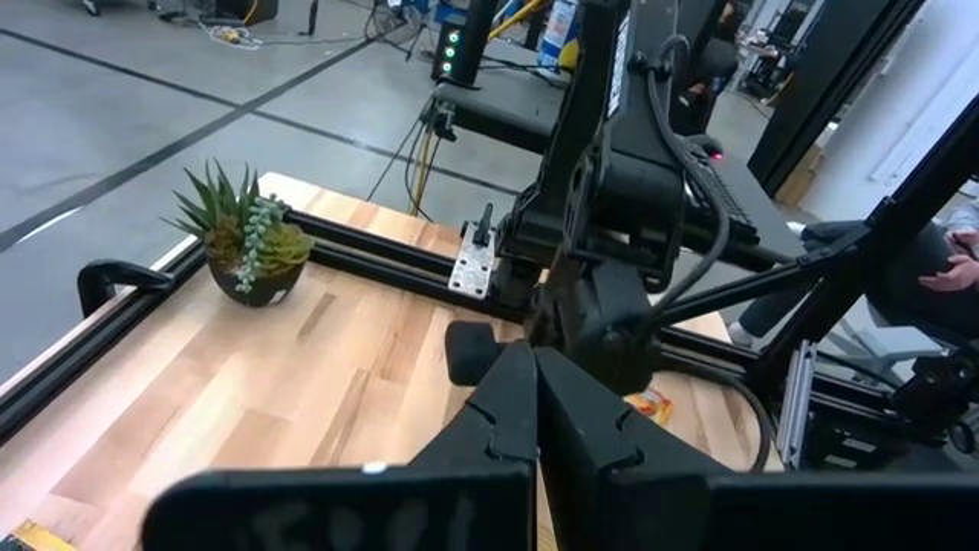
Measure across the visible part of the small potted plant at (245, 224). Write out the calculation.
Real span ≈ 9.1 cm
Edge pixels: (206, 256), (276, 199)
Apparent span = √((276 - 206)² + (256 - 199)²) = 90 px
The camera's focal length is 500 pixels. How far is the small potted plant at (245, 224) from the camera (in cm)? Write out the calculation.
Distance = focal length × real span / apparent span = 500 × 9.1 / 90 = 50.6 cm
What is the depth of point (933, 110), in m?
3.173
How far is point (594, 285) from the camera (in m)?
0.325
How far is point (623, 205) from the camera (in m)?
0.331
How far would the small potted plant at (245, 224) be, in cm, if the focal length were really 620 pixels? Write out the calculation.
Distance = focal length × real span / apparent span = 620 × 9.1 / 90 = 62.7 cm
